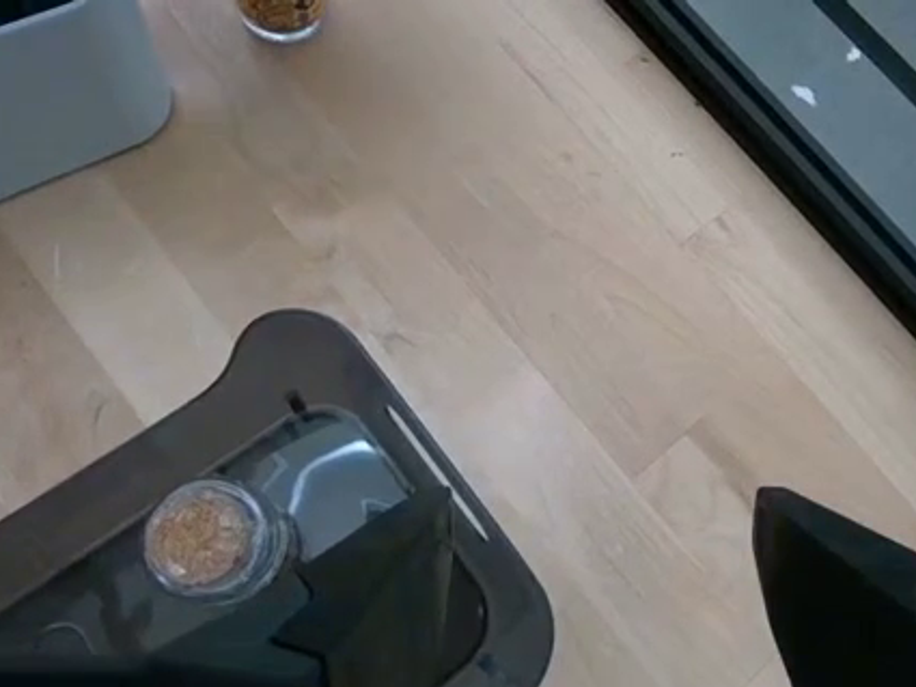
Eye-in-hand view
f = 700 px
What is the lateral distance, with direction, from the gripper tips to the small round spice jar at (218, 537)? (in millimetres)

108 mm to the left

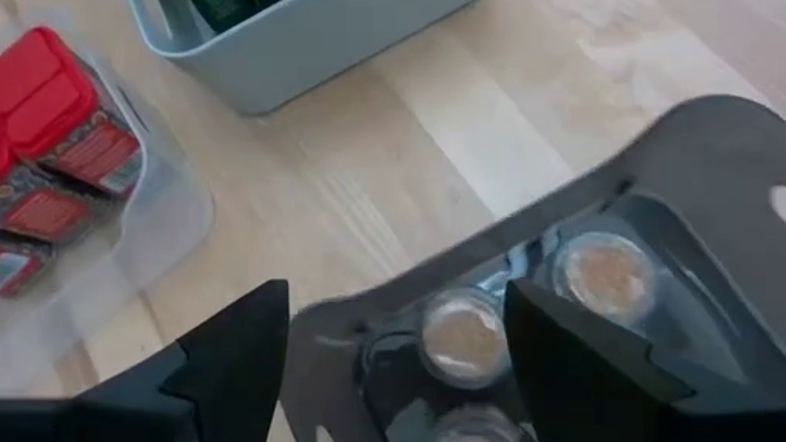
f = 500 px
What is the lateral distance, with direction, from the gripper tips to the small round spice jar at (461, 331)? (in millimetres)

35 mm to the right

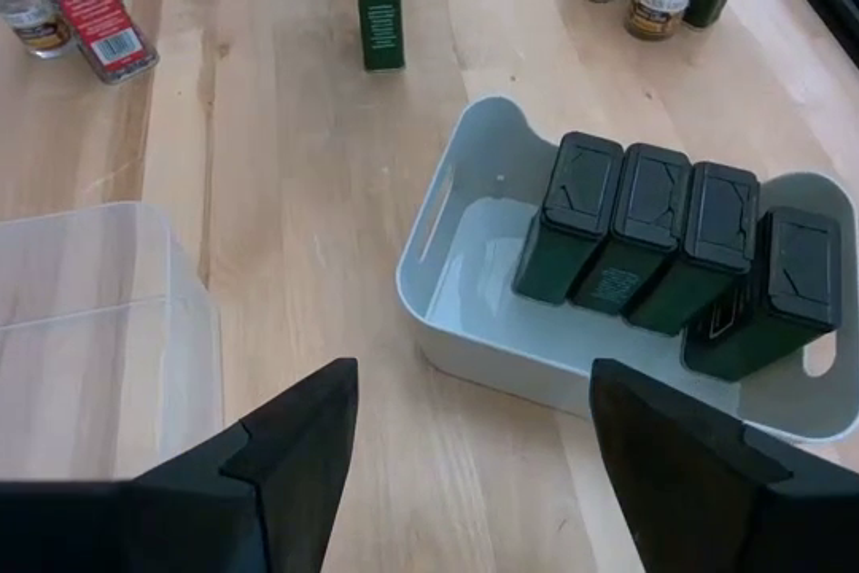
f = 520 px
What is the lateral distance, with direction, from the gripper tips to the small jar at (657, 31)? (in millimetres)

170 mm to the right

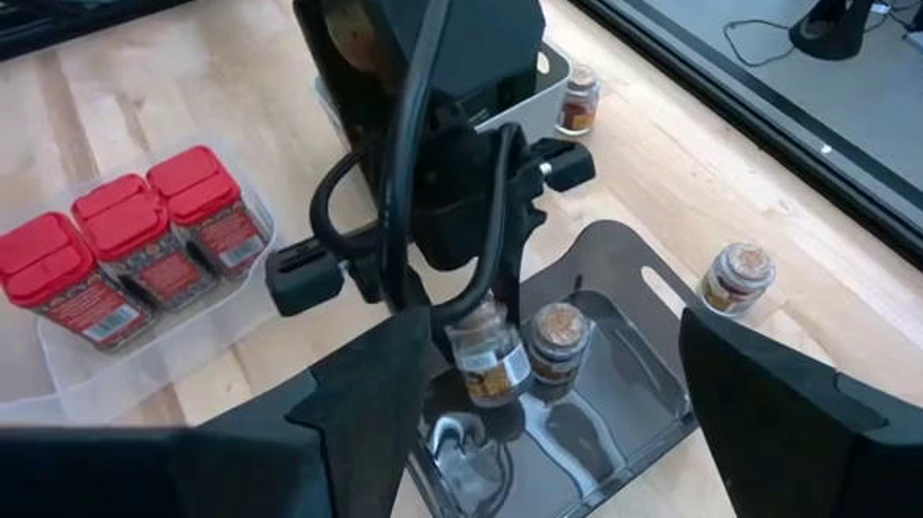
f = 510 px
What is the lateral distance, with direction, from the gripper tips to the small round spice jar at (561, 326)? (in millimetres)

23 mm to the right

